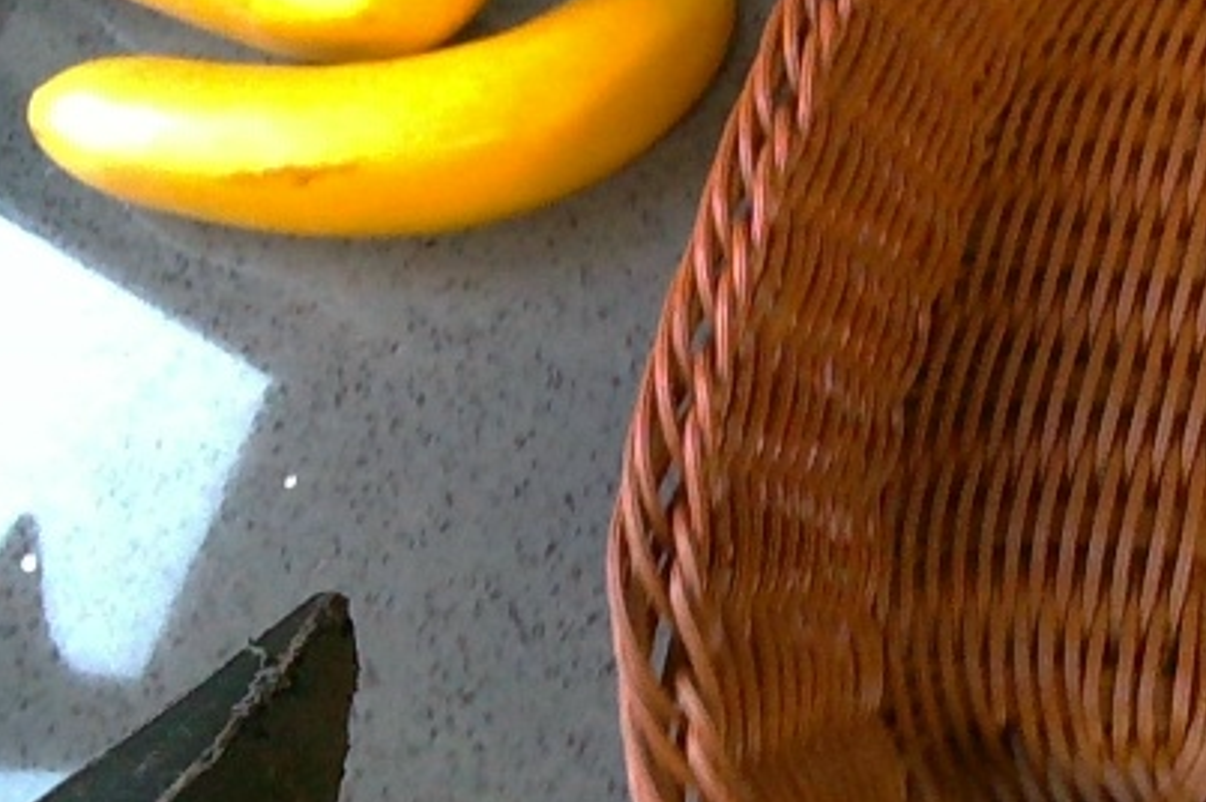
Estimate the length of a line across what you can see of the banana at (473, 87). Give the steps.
Real size ≈ 15.8 cm
Endpoints: (113, 194), (733, 10)
Size in the image = sqrt((733 - 113)^2 + (194 - 10)^2) = 647 px
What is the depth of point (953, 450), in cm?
24.3
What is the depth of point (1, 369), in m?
0.30
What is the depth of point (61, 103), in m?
0.29
